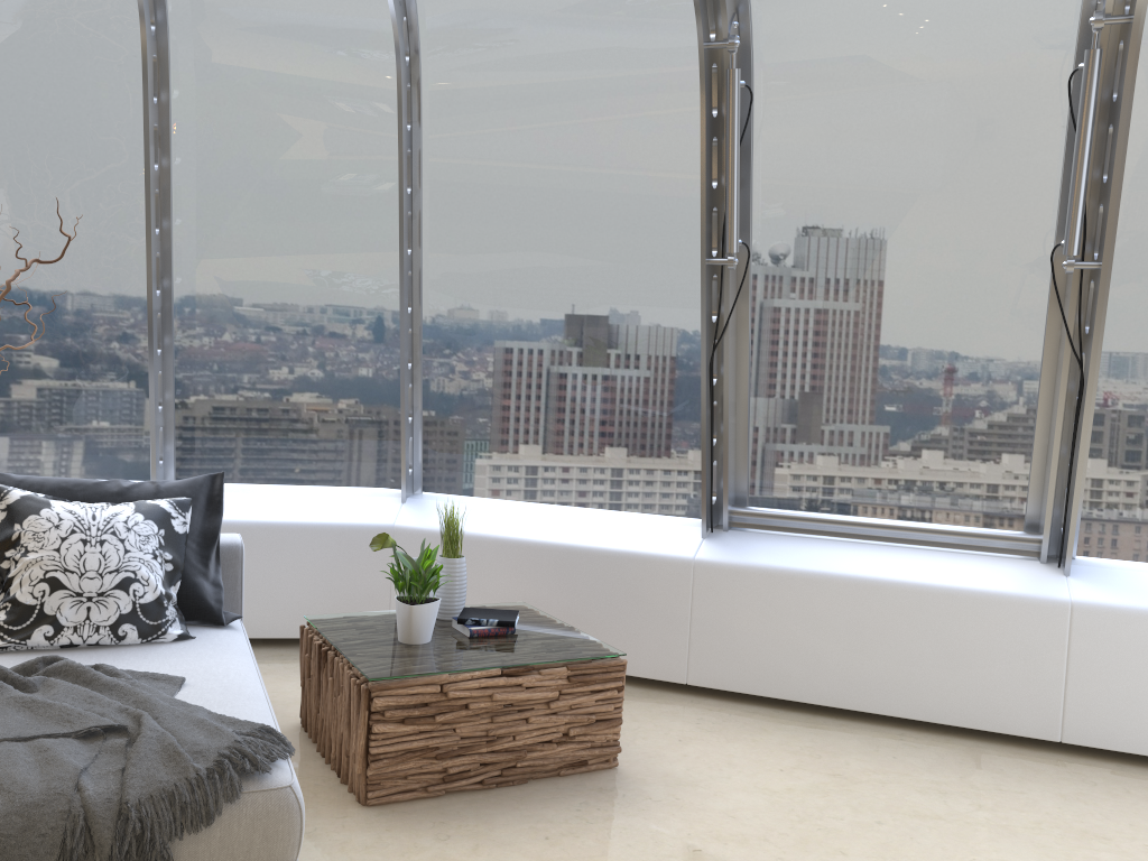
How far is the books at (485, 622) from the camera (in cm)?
381.9
